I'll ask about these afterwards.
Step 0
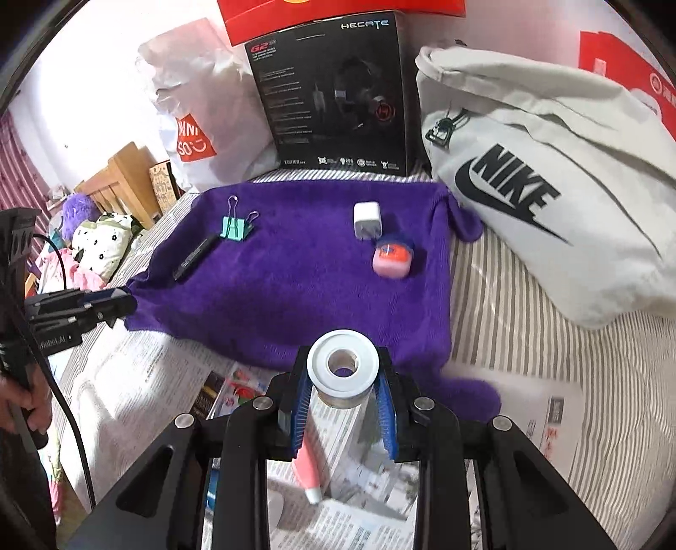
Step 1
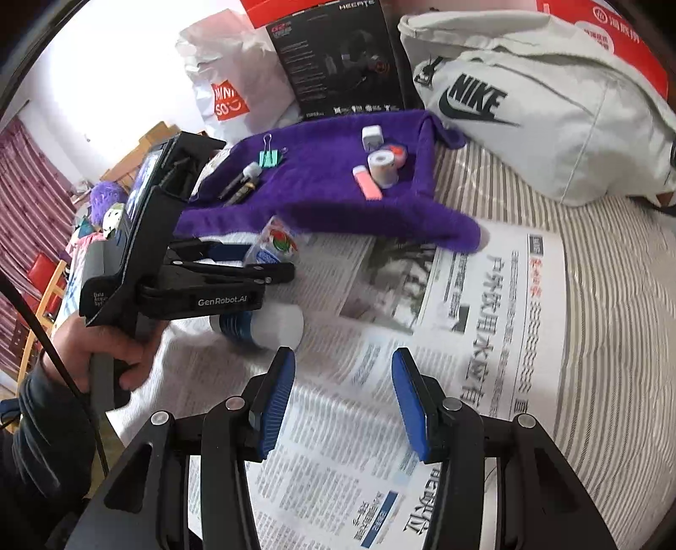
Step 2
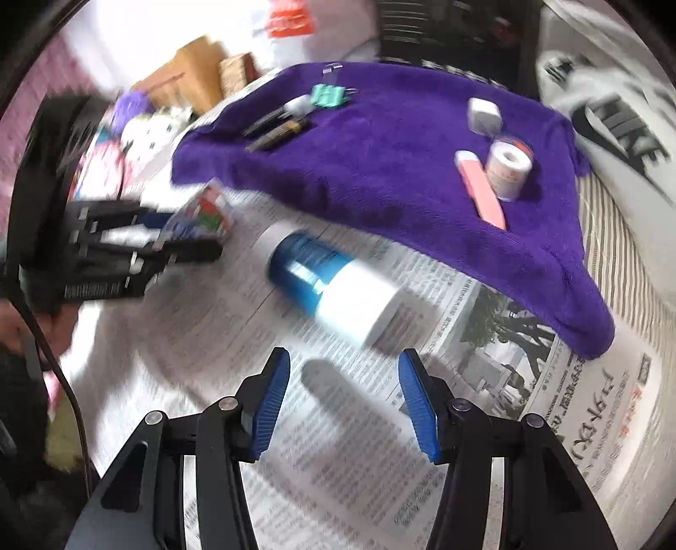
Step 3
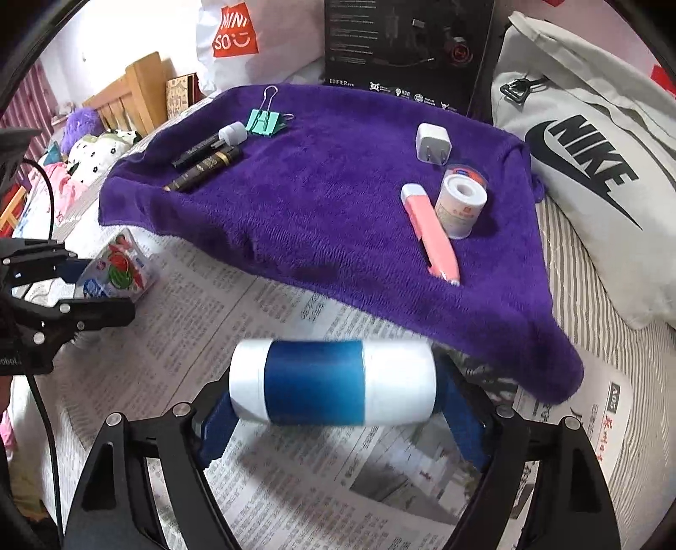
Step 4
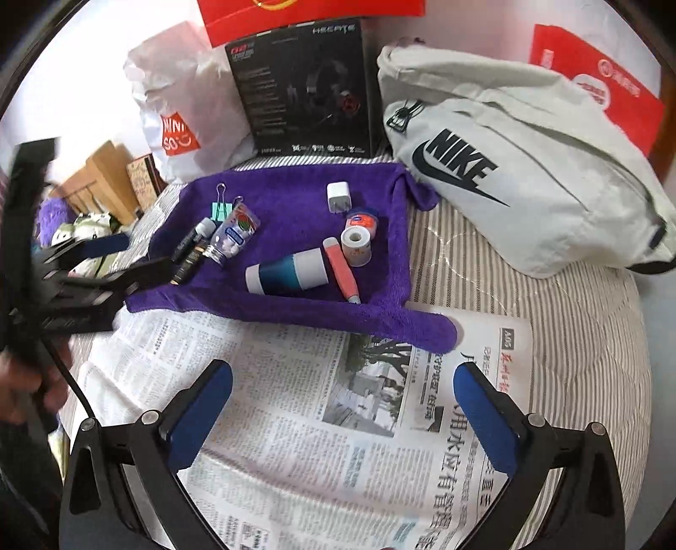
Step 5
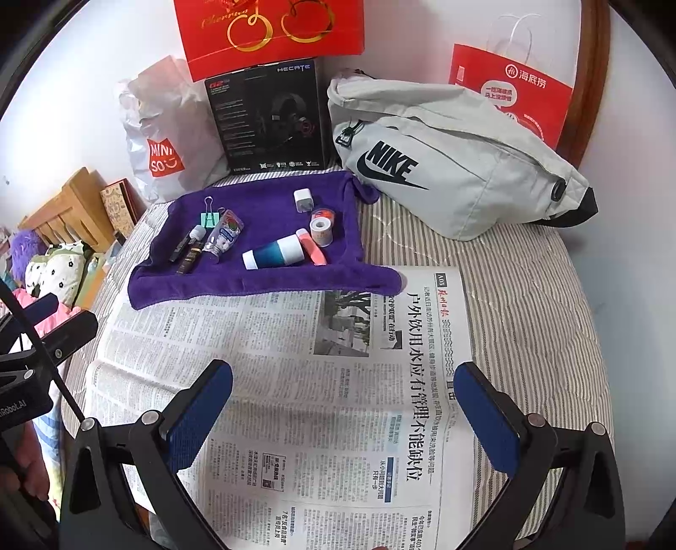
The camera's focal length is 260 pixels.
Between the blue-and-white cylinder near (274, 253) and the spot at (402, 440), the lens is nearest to the spot at (402, 440).
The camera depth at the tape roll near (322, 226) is 14 inches.
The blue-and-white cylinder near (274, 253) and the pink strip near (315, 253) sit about 2 inches from each other.
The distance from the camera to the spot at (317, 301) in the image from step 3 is 5 inches.
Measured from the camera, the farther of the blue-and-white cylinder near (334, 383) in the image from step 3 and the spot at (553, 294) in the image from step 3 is the spot at (553, 294) in the image from step 3.
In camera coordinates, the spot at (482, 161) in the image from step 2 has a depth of 7 inches.
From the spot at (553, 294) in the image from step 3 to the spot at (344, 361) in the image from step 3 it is 6 inches.
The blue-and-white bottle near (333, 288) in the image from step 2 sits 4 inches from the camera.
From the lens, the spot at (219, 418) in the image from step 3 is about 3 inches away.
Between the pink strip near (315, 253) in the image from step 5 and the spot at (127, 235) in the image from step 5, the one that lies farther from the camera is the spot at (127, 235) in the image from step 5.
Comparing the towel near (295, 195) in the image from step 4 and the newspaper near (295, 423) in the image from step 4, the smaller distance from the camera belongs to the newspaper.
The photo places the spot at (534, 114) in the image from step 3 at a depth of 6 inches.
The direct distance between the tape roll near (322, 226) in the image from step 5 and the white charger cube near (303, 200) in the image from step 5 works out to 3 inches.
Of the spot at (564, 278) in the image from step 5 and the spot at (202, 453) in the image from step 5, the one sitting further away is the spot at (564, 278) in the image from step 5.
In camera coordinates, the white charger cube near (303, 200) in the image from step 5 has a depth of 15 inches.
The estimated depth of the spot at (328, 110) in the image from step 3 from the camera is 9 inches.
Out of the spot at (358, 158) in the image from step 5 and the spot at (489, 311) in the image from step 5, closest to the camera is the spot at (489, 311) in the image from step 5.
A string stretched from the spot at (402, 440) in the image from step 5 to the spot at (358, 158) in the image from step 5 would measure 16 inches.
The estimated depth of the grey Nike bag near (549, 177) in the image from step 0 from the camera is 6 inches.
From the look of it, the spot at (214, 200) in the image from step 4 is 14 inches from the camera.
